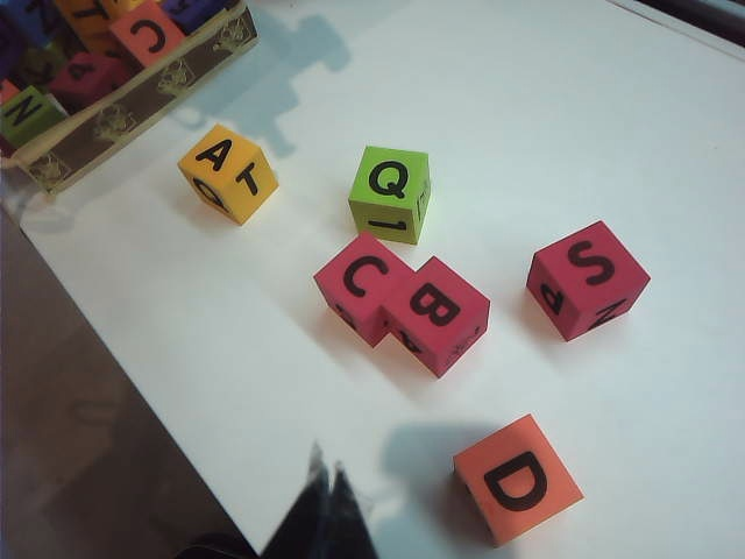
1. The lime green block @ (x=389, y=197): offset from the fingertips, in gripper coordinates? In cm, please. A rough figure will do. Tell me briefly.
It's 1 cm right, 7 cm down and 30 cm forward.
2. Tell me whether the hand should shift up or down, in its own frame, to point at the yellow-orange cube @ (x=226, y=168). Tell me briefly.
Move down.
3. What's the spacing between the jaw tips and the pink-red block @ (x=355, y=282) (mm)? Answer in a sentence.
The pink-red block @ (x=355, y=282) is located 266 mm from the end effector's fingertips.
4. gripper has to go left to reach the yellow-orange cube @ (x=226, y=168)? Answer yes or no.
Yes.
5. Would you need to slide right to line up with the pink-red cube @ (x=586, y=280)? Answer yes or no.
Yes.
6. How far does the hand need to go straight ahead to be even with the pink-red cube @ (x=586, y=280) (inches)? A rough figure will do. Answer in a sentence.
To be level with the pink-red cube @ (x=586, y=280), the gripper must still advance 9 in.
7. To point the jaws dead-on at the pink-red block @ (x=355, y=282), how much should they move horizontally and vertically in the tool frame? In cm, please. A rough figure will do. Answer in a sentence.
It's 1 cm left and 11 cm down in the gripper's frame.
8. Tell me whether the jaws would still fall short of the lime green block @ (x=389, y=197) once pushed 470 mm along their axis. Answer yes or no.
No.
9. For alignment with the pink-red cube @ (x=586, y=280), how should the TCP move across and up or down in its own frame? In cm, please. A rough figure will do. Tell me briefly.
Move the gripper 14 cm right and 10 cm down.
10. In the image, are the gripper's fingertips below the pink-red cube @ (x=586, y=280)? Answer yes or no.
Yes.
